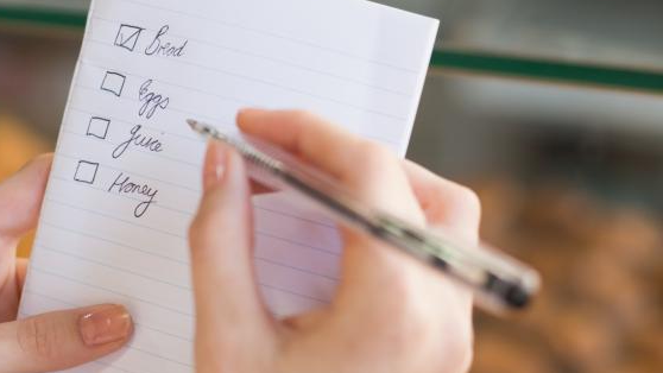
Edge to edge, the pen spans 8 millimetres.
